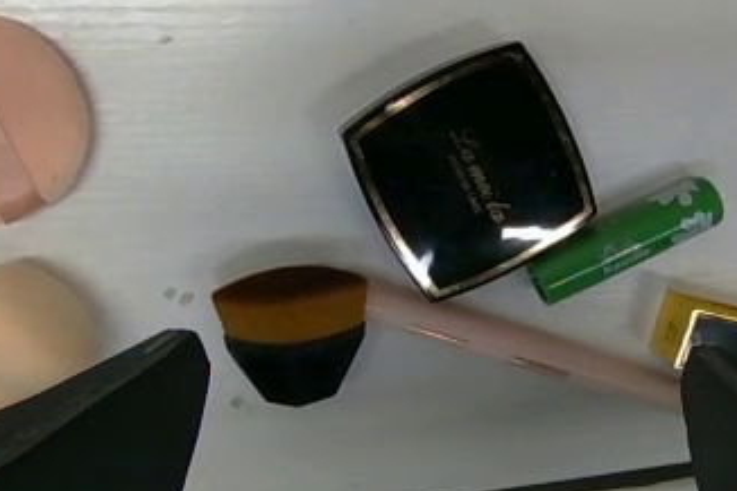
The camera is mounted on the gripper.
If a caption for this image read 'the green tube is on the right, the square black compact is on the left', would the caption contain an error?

No

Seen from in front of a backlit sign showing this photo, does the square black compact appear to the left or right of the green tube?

Left

